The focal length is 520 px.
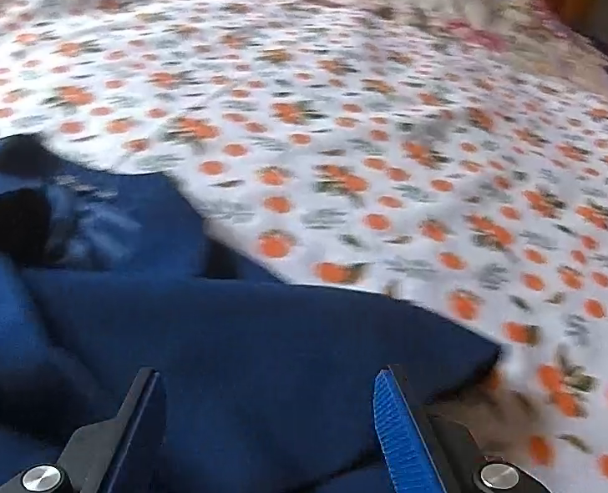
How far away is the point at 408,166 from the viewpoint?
0.488 meters

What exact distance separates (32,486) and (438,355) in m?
0.233

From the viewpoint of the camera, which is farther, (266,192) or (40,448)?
(266,192)

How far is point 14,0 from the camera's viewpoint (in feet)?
1.911

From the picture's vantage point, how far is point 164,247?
303mm

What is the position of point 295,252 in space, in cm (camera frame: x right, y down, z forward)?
(-0.6, 0.4, 35.5)

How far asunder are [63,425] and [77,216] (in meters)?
0.176

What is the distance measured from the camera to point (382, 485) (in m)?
0.207

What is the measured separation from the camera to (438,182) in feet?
1.566

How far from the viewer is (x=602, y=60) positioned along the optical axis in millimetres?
1217

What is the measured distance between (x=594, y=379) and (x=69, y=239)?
37.4 cm

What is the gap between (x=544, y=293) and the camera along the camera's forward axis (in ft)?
1.271

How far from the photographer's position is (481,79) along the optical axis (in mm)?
771

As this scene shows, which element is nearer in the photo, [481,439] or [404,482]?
[404,482]

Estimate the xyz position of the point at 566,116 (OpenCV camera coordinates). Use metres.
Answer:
(0.426, -0.209, 0.733)

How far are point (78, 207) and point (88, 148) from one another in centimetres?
9.3

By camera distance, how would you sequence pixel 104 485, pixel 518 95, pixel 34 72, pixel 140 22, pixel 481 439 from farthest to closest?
pixel 518 95, pixel 140 22, pixel 34 72, pixel 481 439, pixel 104 485

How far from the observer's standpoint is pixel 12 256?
0.238 meters

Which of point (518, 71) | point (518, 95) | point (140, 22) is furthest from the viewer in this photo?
point (518, 71)

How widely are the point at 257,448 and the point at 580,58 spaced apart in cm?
133.9

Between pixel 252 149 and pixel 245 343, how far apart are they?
245 millimetres

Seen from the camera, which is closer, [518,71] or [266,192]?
[266,192]

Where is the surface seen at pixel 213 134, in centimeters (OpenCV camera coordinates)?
(-8.1, -10.1, 45.3)
